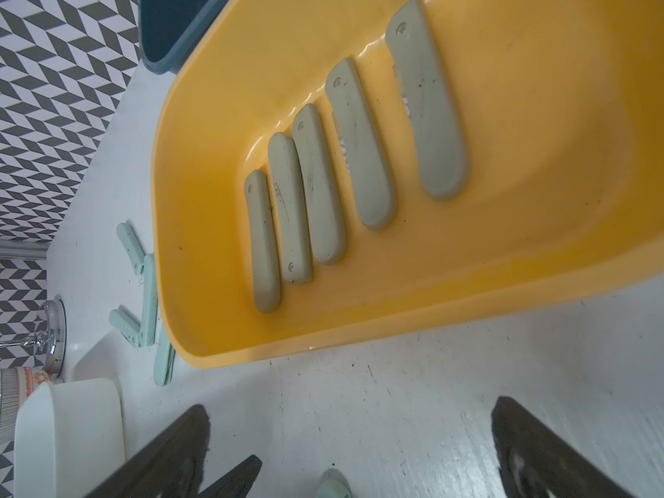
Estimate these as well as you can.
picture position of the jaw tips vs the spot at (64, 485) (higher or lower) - higher
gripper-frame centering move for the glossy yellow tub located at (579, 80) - right 9.4 centimeters / up 9.6 centimeters
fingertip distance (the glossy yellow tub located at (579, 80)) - 14.9 centimeters
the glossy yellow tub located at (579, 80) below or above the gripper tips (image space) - above
